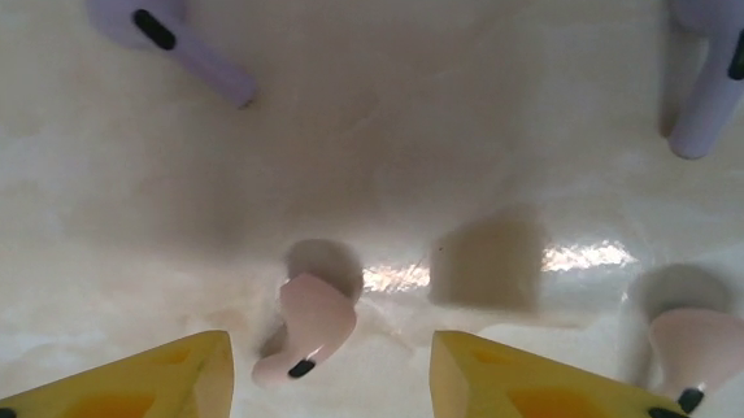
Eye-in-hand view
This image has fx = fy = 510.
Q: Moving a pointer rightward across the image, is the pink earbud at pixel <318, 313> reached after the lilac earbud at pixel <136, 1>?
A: Yes
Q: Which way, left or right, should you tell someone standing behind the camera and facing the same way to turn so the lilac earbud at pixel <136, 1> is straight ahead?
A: Left
